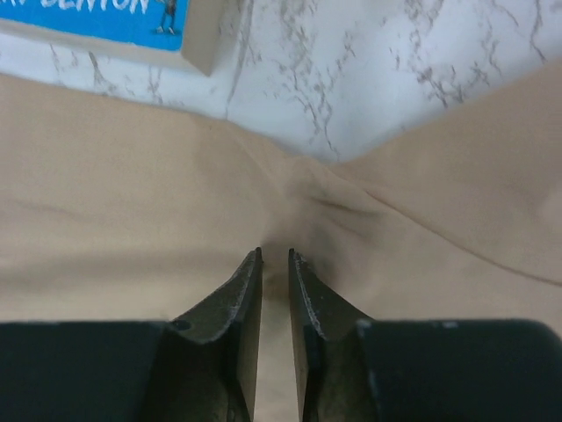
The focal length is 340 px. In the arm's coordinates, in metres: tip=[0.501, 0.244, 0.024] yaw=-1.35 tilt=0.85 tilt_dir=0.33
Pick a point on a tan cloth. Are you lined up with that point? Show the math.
Tan cloth: at (135, 206)
Spot straight below the gripper: (275, 258)
Error right in the picture ≈ -0.066 m
Error up in the picture ≈ 0.024 m
Picture right, in the arm's axes = (cos(yaw), sin(yaw)) = (cos(-1.35), sin(-1.35)) = (0.219, -0.976)
Picture up, in the arm's axes = (-sin(yaw), cos(yaw)) = (0.976, 0.219)
Move = error right * picture right + error up * picture up = -0.066 * (0.219, -0.976) + 0.024 * (0.976, 0.219) = (0.009, 0.070) m
Goal = tip + move = (0.501, 0.244) + (0.009, 0.070) = (0.510, 0.314) m
Distance to move = sqrt(0.009^2 + 0.070^2) = 0.071 m
Lined up (within 0.02 m)? 0.071 >= 0.02, so no
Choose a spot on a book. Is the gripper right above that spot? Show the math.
Book: at (162, 32)
Spot straight below the gripper: (275, 258)
Error right in the picture ≈ -0.036 m
Error up in the picture ≈ 0.086 m
Picture right, in the arm's axes = (cos(yaw), sin(yaw)) = (cos(-1.35), sin(-1.35)) = (0.219, -0.976)
Picture up, in the arm's axes = (-sin(yaw), cos(yaw)) = (0.976, 0.219)
Move = error right * picture right + error up * picture up = -0.036 * (0.219, -0.976) + 0.086 * (0.976, 0.219) = (0.076, 0.054) m
Goal = tip + move = (0.501, 0.244) + (0.076, 0.054) = (0.577, 0.298) m
Distance to move = sqrt(0.076^2 + 0.054^2) = 0.093 m
Lined up (within 0.02 m)? 0.093 >= 0.02, so no
